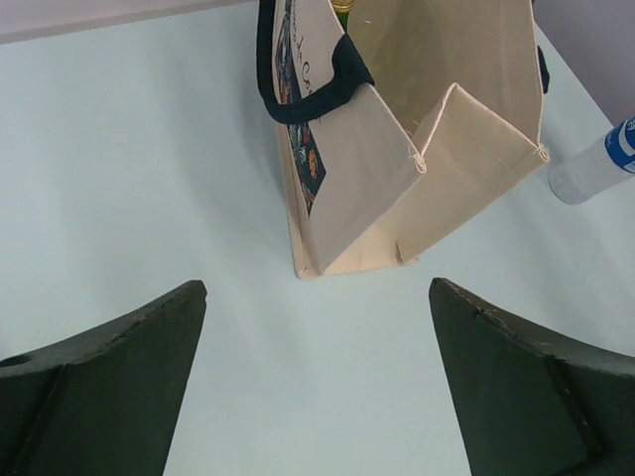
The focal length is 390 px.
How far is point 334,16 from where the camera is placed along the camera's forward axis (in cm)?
23.1

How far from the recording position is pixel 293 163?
1.528ft

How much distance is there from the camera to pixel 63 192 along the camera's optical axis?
0.408 metres

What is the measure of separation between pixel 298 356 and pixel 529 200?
1.273 ft

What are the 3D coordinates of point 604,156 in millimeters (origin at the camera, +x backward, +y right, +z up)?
(-478, 354, 106)

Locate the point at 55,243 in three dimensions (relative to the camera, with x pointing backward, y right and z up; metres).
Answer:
(-0.389, -0.269, -0.002)

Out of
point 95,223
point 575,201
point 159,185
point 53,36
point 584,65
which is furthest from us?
point 584,65

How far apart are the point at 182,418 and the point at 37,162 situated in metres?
0.310

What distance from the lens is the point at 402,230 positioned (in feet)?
1.377

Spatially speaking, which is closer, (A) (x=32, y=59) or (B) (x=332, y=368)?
(B) (x=332, y=368)

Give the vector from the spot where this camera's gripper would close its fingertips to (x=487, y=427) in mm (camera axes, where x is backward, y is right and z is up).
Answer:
(51, 45, -30)

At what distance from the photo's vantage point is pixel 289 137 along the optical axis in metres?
0.442

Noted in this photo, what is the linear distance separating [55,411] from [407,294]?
1.370 ft

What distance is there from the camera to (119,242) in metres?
0.403

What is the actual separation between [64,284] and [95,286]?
0.093 feet

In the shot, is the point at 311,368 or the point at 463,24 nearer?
the point at 463,24

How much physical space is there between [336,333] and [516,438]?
1.128 feet

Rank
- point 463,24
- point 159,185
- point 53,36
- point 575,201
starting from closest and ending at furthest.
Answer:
point 463,24 → point 159,185 → point 53,36 → point 575,201

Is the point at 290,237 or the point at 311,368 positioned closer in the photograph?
the point at 311,368

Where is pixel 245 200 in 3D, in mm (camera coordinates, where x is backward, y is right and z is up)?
(-450, -87, 47)

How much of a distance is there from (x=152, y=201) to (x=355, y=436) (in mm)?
330

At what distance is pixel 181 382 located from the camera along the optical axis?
125 millimetres

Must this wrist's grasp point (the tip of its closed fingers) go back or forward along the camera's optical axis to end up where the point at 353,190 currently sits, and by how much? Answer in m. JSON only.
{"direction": "forward", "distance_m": 0.135}

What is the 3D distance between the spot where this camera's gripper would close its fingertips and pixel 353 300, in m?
0.296

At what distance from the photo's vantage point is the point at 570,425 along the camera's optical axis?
66 mm

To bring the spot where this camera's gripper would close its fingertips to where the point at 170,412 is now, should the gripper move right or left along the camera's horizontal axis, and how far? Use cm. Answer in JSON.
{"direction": "left", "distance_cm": 4.3}

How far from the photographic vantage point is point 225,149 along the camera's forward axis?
18.34 inches
